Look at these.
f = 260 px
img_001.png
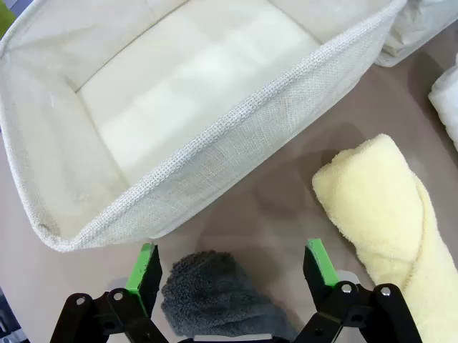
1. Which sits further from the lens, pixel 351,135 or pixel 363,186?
pixel 351,135
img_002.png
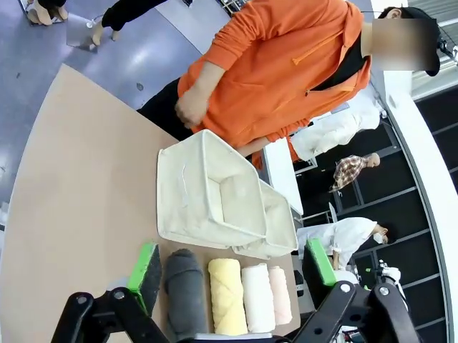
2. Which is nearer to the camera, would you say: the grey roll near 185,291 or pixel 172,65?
grey roll near 185,291
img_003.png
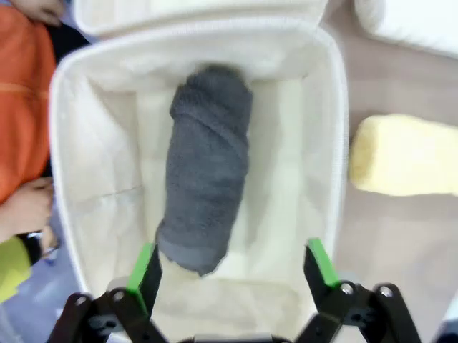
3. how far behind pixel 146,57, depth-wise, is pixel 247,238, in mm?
125
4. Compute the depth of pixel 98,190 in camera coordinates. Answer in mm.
239
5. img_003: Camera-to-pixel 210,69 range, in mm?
225
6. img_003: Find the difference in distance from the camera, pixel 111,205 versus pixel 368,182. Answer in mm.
35
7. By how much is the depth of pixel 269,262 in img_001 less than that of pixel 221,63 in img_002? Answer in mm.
325
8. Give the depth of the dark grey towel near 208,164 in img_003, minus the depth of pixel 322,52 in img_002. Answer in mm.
-337
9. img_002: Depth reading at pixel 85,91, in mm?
460
